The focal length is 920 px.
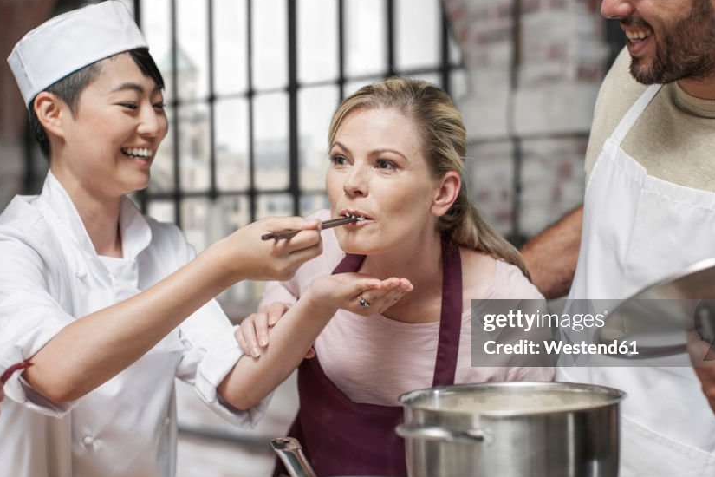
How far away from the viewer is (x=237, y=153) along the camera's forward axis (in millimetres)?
5685

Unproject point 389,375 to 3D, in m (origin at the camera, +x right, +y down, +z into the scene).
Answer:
(0.06, 0.24, 1.61)

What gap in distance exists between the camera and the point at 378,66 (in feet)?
15.8

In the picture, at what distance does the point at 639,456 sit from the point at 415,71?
326cm

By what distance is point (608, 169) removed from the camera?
1.65 m

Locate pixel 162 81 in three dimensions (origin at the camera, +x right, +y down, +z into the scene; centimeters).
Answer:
(-36, -29, 171)

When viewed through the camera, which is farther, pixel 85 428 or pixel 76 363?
pixel 85 428

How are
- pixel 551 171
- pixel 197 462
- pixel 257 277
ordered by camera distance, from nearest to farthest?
pixel 257 277
pixel 551 171
pixel 197 462

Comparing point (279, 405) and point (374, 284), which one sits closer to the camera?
point (374, 284)

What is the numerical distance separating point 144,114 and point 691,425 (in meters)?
1.05

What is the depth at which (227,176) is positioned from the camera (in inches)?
225

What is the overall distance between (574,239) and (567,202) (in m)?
1.68

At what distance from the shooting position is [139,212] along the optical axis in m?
1.83

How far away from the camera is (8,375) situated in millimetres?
1312

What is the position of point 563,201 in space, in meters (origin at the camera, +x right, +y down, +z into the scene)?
(0.80, -0.14, 3.54)

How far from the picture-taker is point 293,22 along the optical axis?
5.27m

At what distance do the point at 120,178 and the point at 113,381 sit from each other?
361mm

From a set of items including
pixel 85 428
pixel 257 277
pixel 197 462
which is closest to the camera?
pixel 257 277

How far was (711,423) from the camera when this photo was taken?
146 centimetres

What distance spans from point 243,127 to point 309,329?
4.29m

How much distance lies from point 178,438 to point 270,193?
4.85 ft

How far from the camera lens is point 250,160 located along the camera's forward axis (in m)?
5.59
